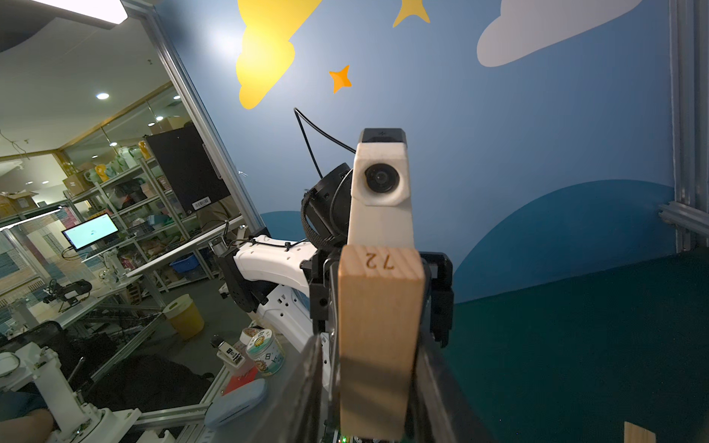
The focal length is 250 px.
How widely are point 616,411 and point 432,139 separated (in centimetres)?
53.9

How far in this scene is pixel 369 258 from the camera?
0.261 ft

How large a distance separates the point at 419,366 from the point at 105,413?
1.083 metres

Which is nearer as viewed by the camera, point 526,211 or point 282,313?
point 282,313

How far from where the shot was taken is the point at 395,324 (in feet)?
0.256

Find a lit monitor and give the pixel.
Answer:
(90,231)

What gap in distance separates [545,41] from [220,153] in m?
0.798

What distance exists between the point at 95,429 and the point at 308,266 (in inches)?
34.60

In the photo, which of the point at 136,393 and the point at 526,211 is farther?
the point at 136,393

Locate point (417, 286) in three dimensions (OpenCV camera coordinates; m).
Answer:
(0.018, 0.017, 0.073)

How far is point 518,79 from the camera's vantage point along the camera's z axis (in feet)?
1.715

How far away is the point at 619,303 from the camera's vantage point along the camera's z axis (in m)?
0.534

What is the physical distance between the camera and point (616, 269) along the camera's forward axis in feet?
1.961

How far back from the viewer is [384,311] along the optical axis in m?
0.077

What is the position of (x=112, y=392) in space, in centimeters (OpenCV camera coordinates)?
(-104.1, 68.7, 115.2)

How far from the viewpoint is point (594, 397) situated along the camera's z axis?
429mm

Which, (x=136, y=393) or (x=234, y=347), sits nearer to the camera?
(x=234, y=347)

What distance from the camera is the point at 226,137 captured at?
675 mm
